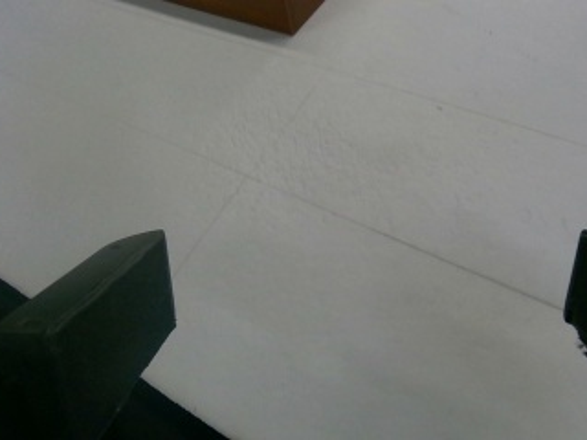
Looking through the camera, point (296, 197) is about 212 mm away.
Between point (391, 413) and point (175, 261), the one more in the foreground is point (391, 413).
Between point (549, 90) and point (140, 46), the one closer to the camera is point (549, 90).
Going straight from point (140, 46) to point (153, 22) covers 27 mm.
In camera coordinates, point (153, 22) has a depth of 310 mm.
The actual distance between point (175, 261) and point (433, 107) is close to 166 mm.
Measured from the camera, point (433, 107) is 225 mm away.
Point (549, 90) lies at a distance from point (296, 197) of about 160 mm.
